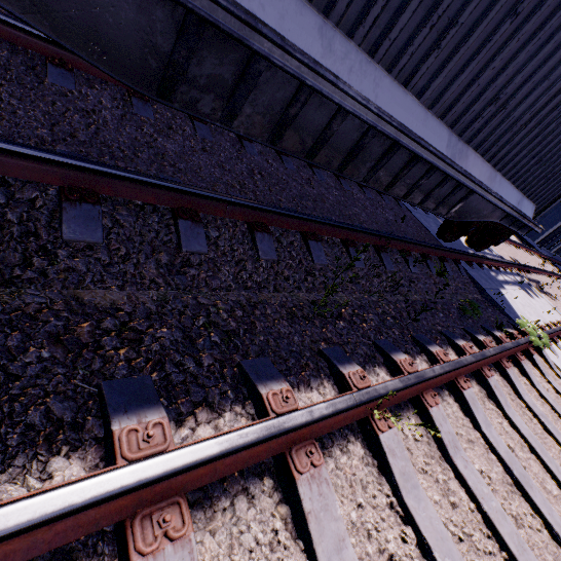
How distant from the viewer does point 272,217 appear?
341cm

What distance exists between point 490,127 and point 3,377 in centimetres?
521

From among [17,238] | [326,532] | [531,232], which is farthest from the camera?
[531,232]

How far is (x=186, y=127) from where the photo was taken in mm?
4021

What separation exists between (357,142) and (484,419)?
9.63 ft

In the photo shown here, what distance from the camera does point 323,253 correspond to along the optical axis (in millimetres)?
3757

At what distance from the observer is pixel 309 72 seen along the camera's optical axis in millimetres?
2232

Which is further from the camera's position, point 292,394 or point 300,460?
point 292,394

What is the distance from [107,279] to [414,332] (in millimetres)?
3193

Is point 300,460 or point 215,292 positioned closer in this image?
point 300,460

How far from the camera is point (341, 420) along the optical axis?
207 cm

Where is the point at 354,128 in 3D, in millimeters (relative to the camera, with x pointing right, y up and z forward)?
(696, 1420, 2979)

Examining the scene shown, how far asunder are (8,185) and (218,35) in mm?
1581

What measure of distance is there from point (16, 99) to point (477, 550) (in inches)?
184

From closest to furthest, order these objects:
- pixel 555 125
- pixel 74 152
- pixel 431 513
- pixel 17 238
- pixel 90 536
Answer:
pixel 90 536 → pixel 17 238 → pixel 431 513 → pixel 74 152 → pixel 555 125

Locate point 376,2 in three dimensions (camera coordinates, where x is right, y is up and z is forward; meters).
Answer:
(0.69, 1.99, 2.23)

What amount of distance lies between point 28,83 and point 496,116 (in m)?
4.96

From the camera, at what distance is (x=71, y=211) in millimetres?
2120

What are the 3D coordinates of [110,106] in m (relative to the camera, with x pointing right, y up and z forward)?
(-1.76, 1.81, 3.35)

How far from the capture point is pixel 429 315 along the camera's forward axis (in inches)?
175

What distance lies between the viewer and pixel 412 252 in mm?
5692

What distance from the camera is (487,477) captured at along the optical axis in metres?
2.77

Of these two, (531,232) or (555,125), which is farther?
(531,232)
